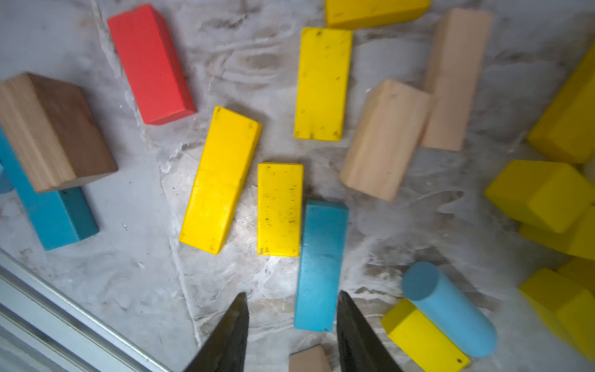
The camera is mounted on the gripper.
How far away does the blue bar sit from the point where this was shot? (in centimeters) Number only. 14.5
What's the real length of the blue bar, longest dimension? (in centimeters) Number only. 9.1
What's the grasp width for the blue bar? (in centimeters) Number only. 2.9
